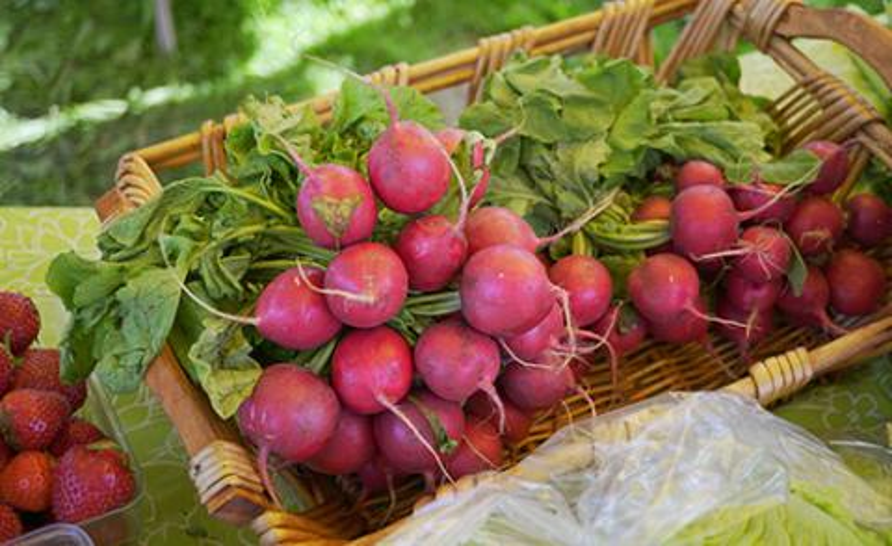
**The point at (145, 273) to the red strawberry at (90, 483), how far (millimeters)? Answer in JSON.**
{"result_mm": 84}

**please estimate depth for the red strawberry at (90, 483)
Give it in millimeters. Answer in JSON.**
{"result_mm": 562}

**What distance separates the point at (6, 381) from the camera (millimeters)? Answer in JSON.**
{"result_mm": 600}

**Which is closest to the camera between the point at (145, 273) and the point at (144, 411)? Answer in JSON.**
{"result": "point at (145, 273)"}

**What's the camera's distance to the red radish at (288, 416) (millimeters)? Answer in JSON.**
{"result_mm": 538}

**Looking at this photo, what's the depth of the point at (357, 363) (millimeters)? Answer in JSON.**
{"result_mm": 546}

